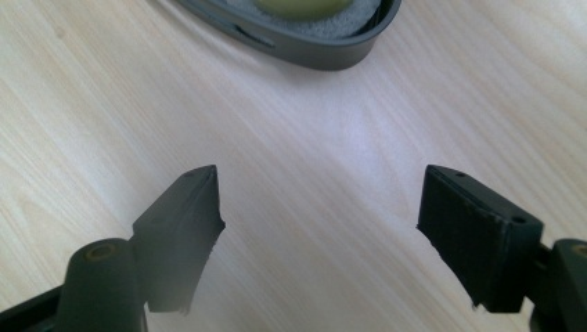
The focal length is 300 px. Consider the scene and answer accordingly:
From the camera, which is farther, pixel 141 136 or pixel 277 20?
pixel 141 136

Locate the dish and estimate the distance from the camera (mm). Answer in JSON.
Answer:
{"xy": [326, 26], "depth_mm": 140}

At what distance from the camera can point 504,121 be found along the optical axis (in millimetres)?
171

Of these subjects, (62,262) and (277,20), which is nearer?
(277,20)

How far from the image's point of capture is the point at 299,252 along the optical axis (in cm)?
17.5

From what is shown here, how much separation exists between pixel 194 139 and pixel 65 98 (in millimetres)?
77

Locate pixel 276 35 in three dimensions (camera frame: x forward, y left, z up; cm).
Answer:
(13.8, 0.8, 6.0)

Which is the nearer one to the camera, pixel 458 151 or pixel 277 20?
pixel 277 20

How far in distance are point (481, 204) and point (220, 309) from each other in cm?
15.5

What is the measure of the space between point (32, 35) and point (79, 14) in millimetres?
29

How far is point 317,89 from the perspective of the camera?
0.170 metres

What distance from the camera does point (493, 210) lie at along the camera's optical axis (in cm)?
7.0

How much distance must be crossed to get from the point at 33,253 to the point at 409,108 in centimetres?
23.3

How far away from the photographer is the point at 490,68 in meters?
0.169

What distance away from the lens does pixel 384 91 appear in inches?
6.71

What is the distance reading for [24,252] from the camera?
0.572ft

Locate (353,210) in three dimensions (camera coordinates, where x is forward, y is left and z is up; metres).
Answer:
(0.174, -0.035, -0.026)

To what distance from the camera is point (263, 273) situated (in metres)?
0.176
